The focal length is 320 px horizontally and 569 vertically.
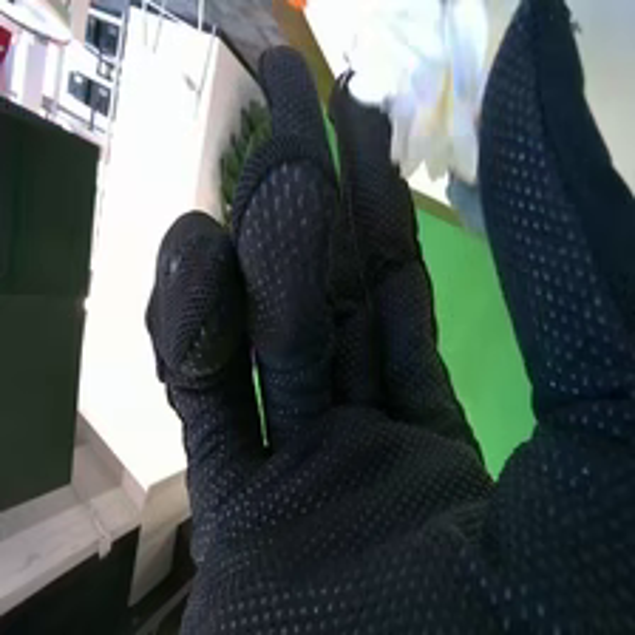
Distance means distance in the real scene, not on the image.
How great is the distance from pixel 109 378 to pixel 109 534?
2.681 ft

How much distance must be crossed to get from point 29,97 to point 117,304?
2.805 m

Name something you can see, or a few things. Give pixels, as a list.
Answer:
- pale petalled flower [423, 86]

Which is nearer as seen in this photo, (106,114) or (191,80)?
(191,80)

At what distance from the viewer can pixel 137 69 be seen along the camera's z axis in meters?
2.903

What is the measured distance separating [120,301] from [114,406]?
57.7cm

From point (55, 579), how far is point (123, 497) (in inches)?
26.58

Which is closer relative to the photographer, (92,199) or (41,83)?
(92,199)

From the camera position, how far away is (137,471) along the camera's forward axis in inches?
118.15

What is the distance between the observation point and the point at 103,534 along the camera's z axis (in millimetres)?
2734

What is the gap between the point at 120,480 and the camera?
3.129 meters

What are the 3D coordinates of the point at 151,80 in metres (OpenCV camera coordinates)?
(-1.520, -1.185, 2.860)

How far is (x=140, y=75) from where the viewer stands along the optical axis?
2.895 m

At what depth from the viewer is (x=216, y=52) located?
2.714 metres

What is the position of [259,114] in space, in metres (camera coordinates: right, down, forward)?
(-0.625, -1.150, 3.266)

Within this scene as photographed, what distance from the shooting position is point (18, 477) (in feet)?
1.699

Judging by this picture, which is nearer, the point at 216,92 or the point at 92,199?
the point at 92,199

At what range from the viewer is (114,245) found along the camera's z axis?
2997mm
